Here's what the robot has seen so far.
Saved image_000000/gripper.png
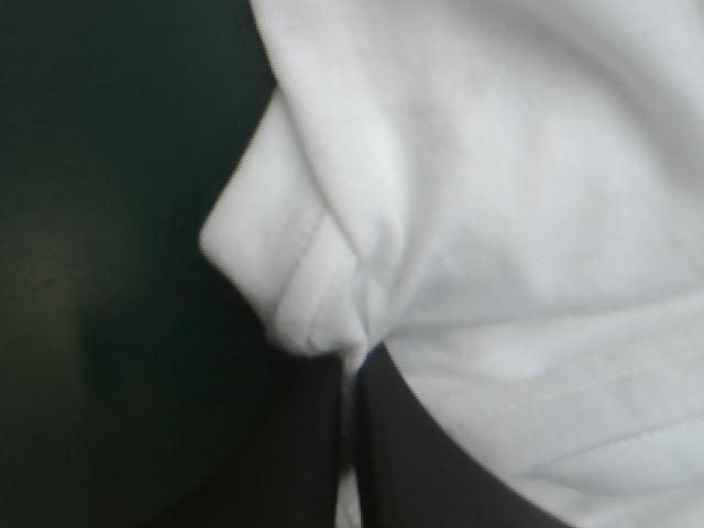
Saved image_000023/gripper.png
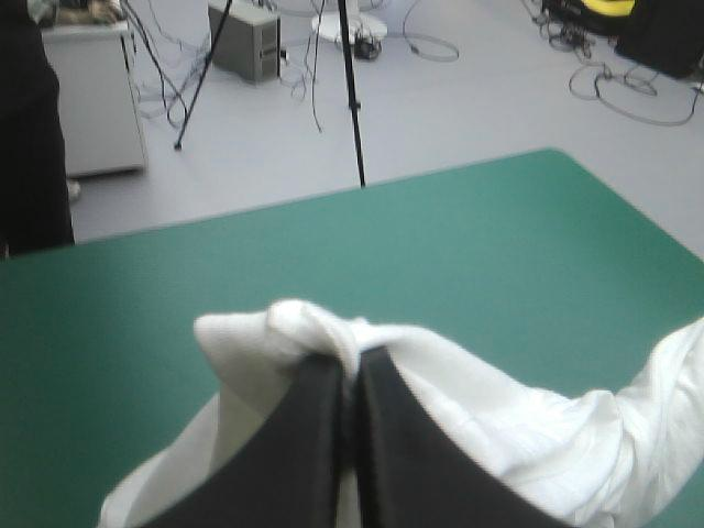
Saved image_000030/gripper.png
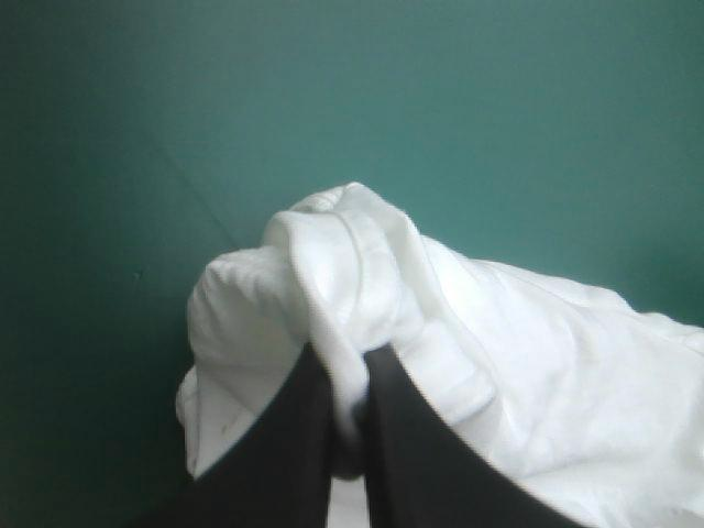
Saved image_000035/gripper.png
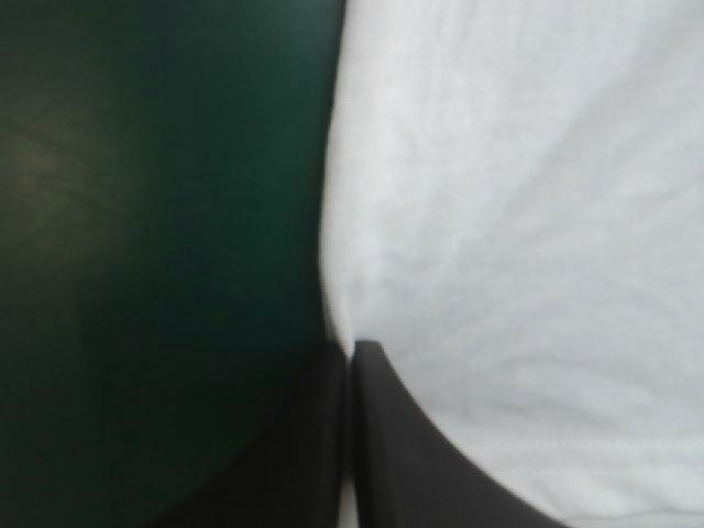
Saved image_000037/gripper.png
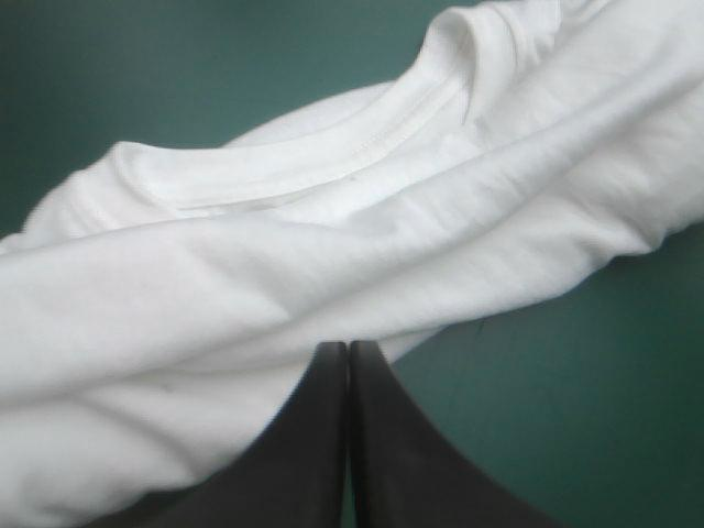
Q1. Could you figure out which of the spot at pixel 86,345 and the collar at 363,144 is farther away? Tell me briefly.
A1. Looks like the collar at 363,144.

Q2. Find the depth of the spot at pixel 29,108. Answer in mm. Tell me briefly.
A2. Somewhere near 228mm.

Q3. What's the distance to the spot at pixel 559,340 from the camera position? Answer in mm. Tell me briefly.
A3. Roughly 227mm.

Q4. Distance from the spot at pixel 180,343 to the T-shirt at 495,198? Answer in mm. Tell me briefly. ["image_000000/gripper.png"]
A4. Around 73mm, point to point.

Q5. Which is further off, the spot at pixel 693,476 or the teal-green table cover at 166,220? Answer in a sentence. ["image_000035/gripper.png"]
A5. The spot at pixel 693,476 is further away.

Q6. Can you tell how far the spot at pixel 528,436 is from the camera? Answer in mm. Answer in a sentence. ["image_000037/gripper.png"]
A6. That's 216mm.

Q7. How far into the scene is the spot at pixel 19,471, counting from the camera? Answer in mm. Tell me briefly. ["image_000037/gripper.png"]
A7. Around 170mm.

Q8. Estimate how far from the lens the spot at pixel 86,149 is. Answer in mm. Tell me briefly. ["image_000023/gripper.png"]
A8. Roughly 1938mm.

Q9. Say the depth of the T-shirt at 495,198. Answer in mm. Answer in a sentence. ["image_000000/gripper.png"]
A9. It's about 116mm away.

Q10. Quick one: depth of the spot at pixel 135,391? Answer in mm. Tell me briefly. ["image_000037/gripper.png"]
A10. Somewhere near 193mm.

